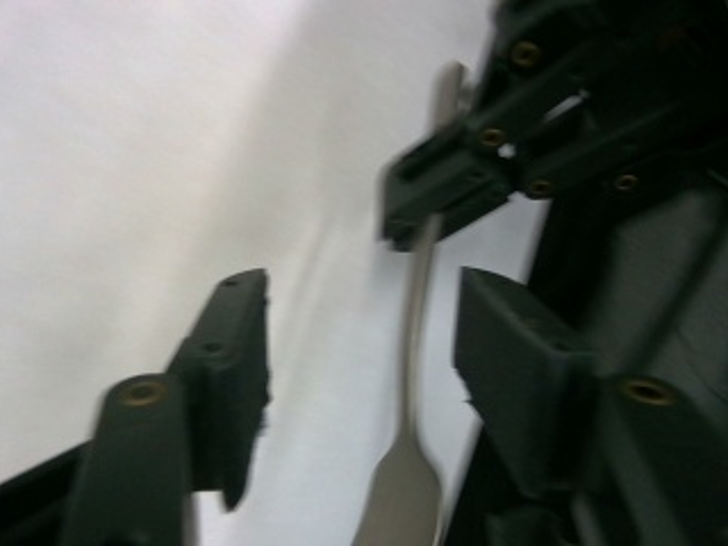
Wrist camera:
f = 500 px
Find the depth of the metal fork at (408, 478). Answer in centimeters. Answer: 17.7 cm
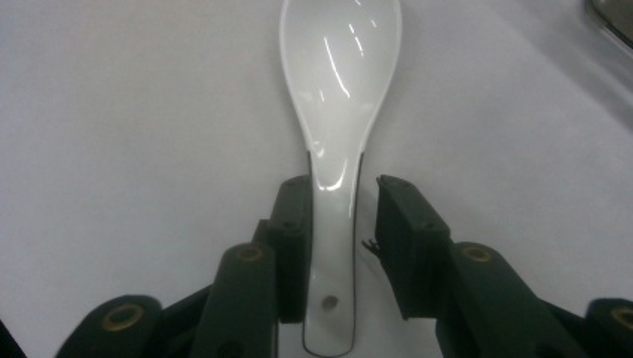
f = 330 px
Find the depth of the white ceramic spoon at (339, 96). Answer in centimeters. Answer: 9.8 cm
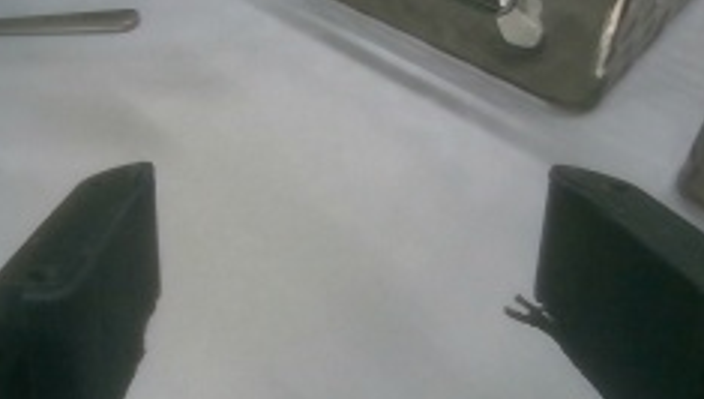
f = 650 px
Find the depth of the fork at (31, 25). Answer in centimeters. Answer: 29.6 cm
